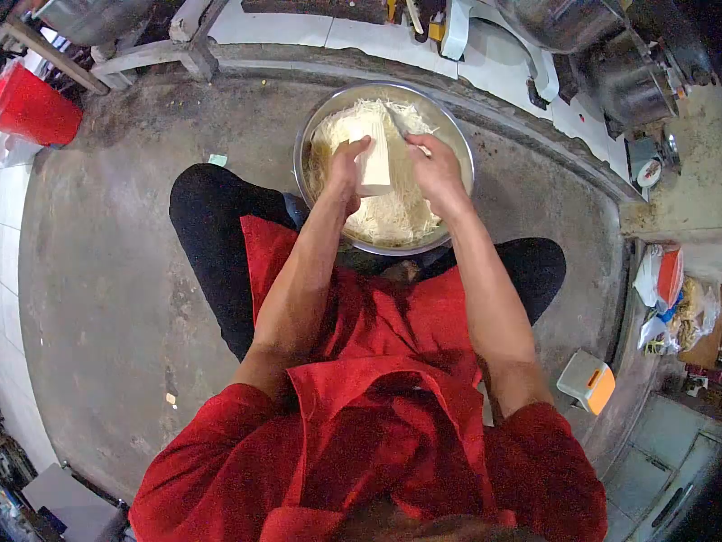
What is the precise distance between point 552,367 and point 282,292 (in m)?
1.299

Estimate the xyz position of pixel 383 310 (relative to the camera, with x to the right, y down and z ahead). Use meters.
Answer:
(0.041, 0.071, 0.495)

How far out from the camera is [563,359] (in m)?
1.024

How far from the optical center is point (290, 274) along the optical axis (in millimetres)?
389

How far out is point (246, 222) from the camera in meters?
0.389

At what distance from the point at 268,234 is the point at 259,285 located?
0.272 feet

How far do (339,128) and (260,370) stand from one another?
0.482 m

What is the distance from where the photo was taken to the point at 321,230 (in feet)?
1.334

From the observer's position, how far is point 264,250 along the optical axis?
39.7cm

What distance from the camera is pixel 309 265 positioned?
394 mm

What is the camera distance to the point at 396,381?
23.6cm

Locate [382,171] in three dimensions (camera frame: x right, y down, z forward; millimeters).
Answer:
(37, -160, 428)

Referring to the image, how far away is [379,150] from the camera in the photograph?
16.91 inches

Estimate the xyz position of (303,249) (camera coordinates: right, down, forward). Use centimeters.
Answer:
(-8.3, -3.2, 39.7)

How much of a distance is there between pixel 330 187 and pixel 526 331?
35.5 cm

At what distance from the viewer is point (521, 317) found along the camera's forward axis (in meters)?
0.342
